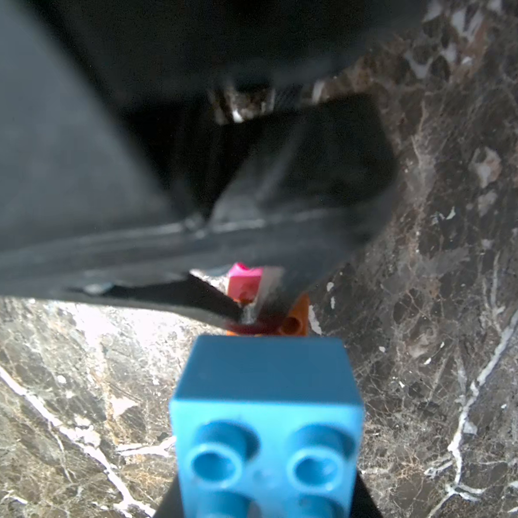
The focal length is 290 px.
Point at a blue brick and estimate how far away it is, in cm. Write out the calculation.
Location: (265, 407)
Endpoints: (172, 426), (362, 426)
Span in the image = 362 − 172 = 190 px
Actual span ≈ 3.1 cm
Distance = focal length × actual span / span in the image = 290 × 3.1 / 190 = 4.7 cm
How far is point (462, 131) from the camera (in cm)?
12.2
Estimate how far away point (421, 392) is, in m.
0.181
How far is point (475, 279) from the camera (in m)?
0.150
